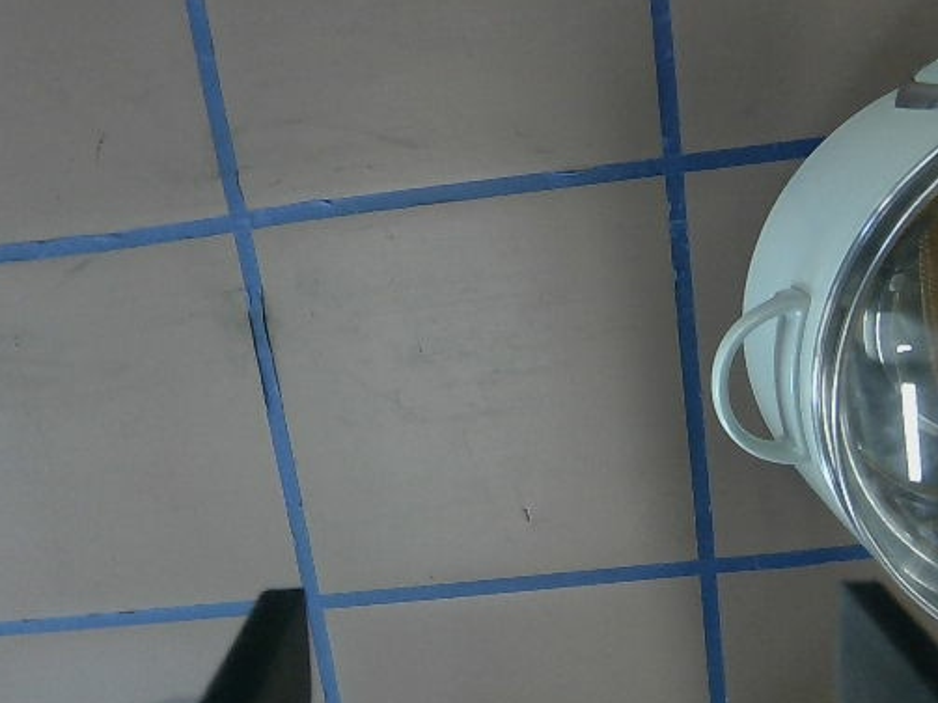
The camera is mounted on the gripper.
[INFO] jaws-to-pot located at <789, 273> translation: 11.6 centimeters to the right, 4.4 centimeters up and 22.5 centimeters forward.
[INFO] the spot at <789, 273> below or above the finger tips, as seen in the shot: Above.
